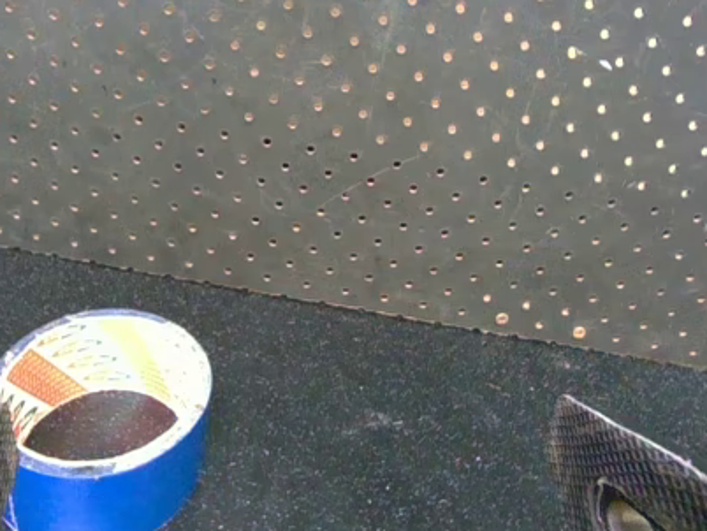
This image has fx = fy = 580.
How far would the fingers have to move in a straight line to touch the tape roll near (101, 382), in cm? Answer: 21.0 centimetres
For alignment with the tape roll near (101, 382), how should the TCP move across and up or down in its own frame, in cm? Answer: left: 9.3 centimetres / down: 12.7 centimetres
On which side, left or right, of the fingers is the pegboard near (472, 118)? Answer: right
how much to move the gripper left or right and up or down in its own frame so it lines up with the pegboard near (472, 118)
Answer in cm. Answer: right: 9.9 centimetres / down: 2.2 centimetres
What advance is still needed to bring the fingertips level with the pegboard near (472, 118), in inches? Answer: 9.3 inches
